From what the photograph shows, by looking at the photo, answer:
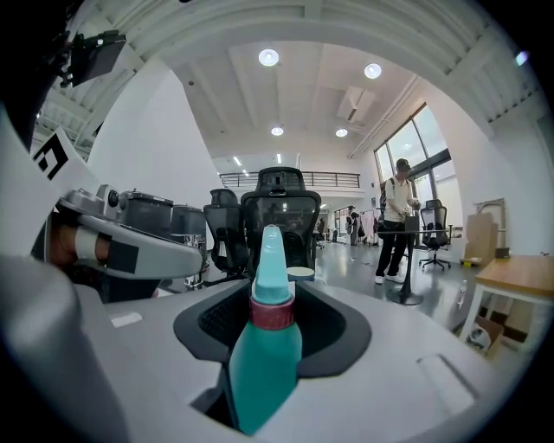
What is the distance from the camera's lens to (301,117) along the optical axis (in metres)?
4.946

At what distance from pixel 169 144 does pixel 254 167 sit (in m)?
5.025

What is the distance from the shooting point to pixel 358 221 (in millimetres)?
4876

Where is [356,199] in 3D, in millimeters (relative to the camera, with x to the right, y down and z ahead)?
(3849, -949, 5733)

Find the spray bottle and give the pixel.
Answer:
(263, 346)

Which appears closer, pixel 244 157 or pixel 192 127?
pixel 192 127

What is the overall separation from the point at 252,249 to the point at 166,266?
0.887 meters

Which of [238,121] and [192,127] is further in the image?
[238,121]

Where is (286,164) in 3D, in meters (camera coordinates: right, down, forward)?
(0.467, -2.700, 6.218)

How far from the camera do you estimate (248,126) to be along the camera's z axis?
5.738 meters

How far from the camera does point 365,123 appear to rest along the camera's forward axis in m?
4.081

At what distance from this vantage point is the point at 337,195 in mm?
5612

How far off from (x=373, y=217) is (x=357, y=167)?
2.899m

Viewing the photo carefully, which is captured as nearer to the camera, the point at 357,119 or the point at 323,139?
the point at 357,119

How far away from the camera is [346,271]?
6.885 ft

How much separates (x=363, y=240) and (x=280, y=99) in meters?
6.593

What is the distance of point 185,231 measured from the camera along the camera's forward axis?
5.366 ft

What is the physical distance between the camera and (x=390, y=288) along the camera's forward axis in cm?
123.7
